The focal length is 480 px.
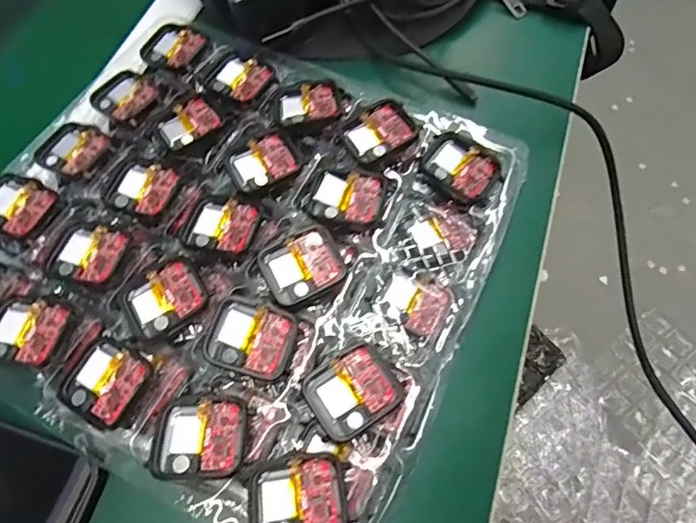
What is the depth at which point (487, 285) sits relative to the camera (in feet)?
0.90

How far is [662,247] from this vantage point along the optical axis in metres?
1.06

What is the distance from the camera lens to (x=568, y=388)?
90.6 cm

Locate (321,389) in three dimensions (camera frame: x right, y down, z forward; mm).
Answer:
(-13, 63, 235)

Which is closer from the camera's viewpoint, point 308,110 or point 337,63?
point 308,110

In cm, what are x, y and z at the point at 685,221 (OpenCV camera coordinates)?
(77.2, -9.1, 110.6)

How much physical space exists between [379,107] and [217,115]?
10.4 cm

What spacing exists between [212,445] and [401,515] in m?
0.10

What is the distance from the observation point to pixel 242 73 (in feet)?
1.04

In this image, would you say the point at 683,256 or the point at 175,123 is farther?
the point at 683,256

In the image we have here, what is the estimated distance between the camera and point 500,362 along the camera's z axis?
264mm

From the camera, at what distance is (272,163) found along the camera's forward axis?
11.42 inches

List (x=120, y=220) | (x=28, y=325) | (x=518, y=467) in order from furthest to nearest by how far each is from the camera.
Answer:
(x=518, y=467) → (x=120, y=220) → (x=28, y=325)

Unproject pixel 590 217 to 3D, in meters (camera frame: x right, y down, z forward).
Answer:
(0.563, -0.103, 1.121)

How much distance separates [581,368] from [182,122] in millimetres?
910

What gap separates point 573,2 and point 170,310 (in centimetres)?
37.2

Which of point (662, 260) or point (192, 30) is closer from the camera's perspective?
point (192, 30)

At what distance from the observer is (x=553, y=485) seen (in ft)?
2.77

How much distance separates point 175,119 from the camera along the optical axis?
0.30 meters

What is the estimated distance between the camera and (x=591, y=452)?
2.860 ft

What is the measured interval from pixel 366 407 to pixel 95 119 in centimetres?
24.9

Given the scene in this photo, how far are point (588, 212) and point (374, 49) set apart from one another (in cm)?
94.0

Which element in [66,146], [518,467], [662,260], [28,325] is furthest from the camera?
[662,260]
